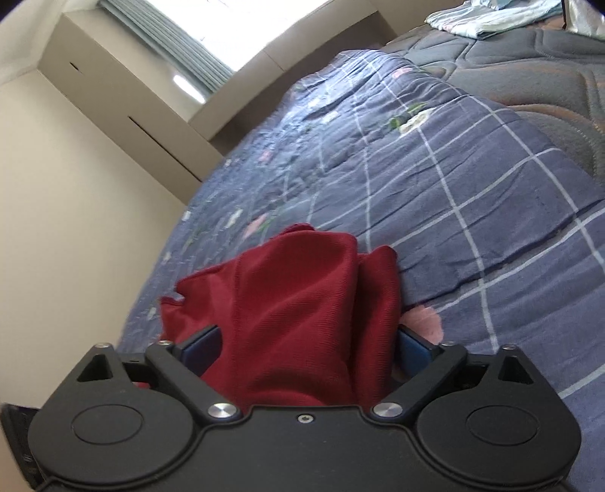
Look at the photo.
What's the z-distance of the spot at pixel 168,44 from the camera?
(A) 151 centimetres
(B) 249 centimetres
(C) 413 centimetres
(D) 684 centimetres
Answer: A
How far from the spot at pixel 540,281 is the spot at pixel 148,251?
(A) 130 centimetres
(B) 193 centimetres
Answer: B
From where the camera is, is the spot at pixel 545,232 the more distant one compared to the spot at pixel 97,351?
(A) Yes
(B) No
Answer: A
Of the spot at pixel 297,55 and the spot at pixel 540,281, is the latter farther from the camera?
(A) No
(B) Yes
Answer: A
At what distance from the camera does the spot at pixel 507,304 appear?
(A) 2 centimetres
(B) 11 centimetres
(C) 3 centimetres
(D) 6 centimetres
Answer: B
